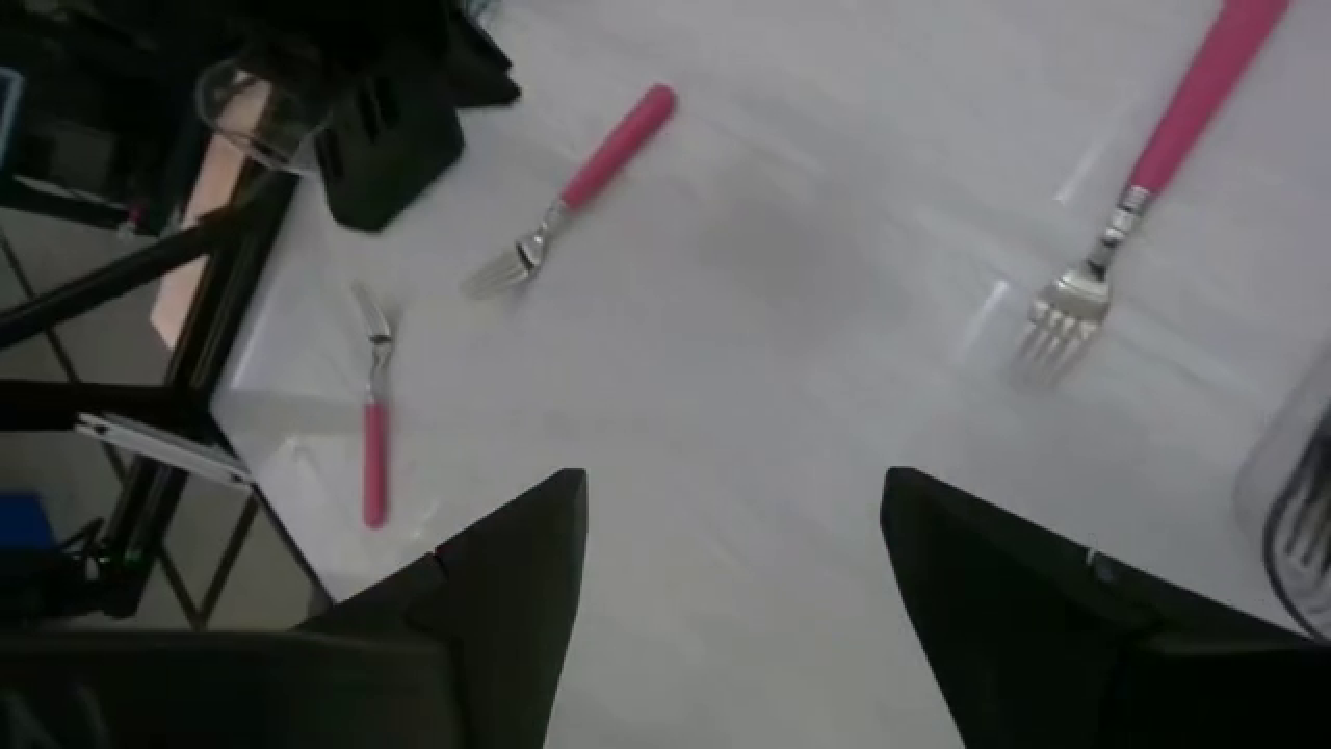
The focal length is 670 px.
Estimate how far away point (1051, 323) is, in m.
0.297
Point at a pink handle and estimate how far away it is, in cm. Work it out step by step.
Pixel: (654, 111)
Edges: (566, 205), (672, 90)
Apparent size = √((672 − 566)² + (205 − 90)²) = 156 px
Physical size ≈ 9.8 cm
Distance = focal length × physical size / apparent size = 670 × 9.8 / 156 = 42.1 cm
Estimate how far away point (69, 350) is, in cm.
298.2
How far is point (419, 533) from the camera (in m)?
0.508
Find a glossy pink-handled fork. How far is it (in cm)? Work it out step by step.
Pixel: (514, 267)
Edges: (481, 297), (675, 94)
Apparent size = √((675 − 481)² + (297 − 94)²) = 281 px
Physical size ≈ 19.6 cm
Distance = focal length × physical size / apparent size = 670 × 19.6 / 281 = 46.7 cm
